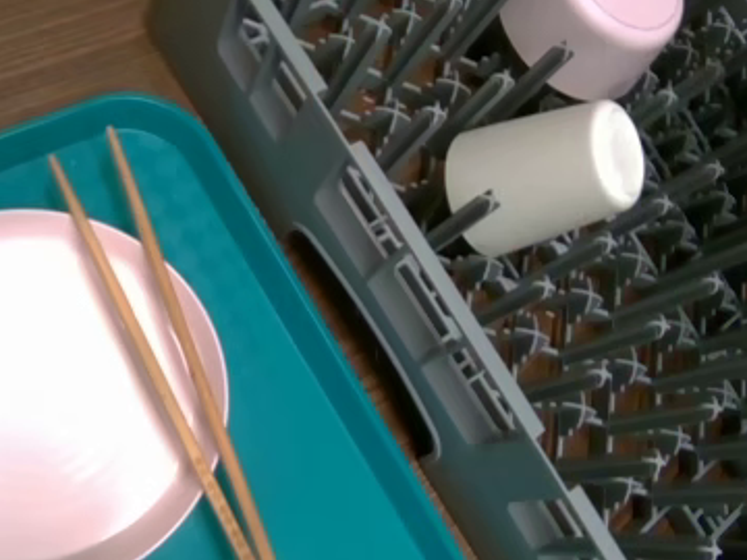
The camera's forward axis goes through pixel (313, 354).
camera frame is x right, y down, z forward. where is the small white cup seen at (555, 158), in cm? [12.3, -9.8, 33.8]
